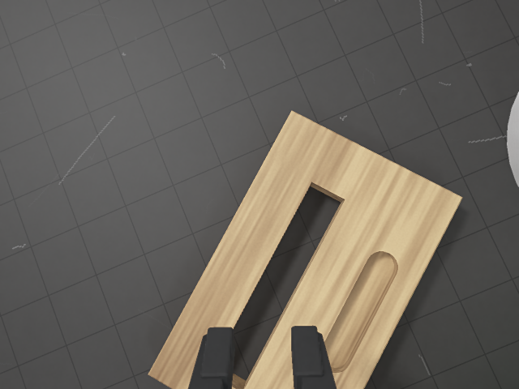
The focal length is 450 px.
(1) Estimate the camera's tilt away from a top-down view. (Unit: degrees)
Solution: 7
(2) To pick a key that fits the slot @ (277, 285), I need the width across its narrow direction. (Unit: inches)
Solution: 0.6
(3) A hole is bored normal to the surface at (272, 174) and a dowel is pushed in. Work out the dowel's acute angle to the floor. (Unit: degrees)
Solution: 90
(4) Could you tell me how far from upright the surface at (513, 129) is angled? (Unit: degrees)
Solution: 0
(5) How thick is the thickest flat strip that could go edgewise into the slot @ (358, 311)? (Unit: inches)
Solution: 0.5
